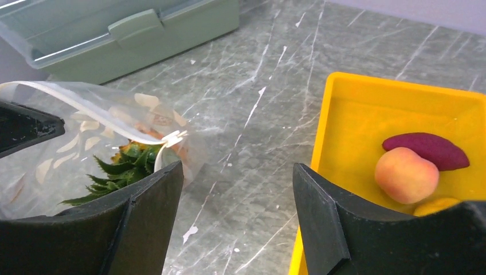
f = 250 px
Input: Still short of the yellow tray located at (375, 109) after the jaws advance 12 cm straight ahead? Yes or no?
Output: yes
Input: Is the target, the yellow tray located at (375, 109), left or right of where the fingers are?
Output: right
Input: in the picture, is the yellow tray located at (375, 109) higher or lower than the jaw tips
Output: higher
